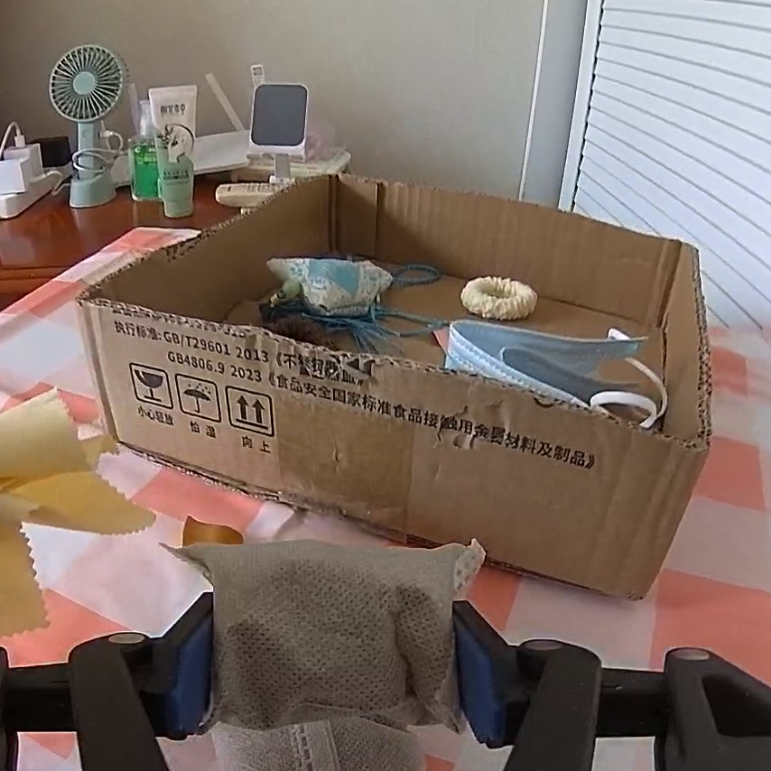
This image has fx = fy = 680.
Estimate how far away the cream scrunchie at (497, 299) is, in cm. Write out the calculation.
Real size ≈ 4.8 cm
Opposite edges: (460, 298), (537, 298)
Apparent size = 537 - 460 = 77 px
Distance = focal length · real size / apparent size = 680 · 4.8 / 77 = 42.4 cm
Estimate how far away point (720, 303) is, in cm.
54.8
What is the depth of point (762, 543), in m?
0.27
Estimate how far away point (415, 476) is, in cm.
24.5
